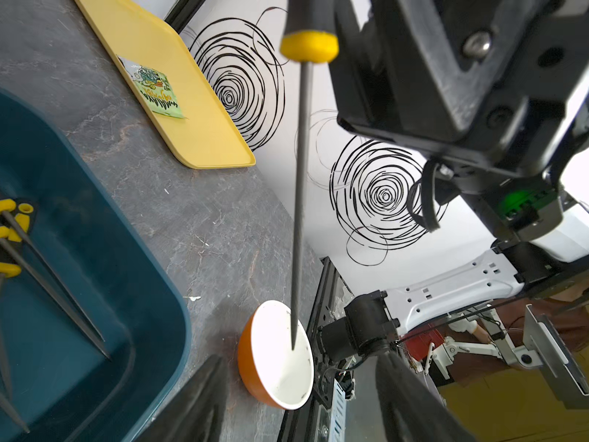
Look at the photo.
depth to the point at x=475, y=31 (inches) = 3
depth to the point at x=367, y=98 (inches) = 4
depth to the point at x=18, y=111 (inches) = 7
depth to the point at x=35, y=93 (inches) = 11
